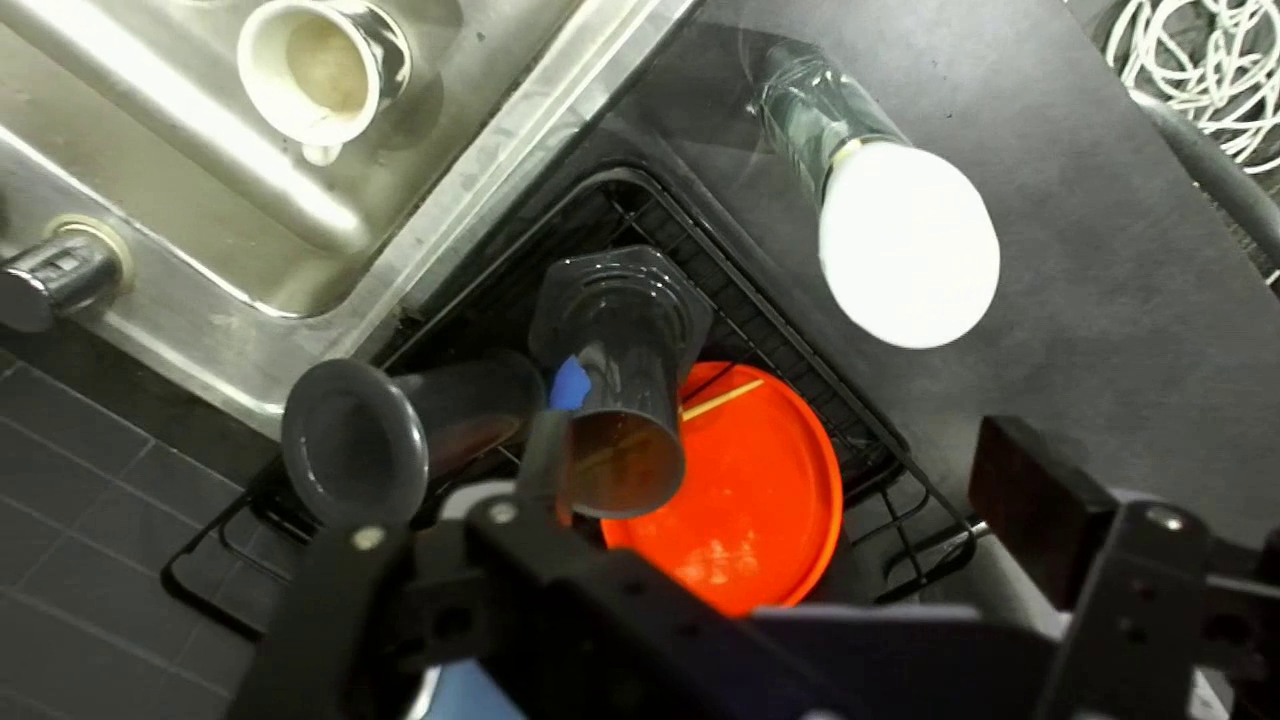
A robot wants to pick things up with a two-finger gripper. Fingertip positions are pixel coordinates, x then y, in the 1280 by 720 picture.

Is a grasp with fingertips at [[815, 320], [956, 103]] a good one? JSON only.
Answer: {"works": true}

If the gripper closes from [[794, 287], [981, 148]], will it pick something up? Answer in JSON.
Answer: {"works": true}

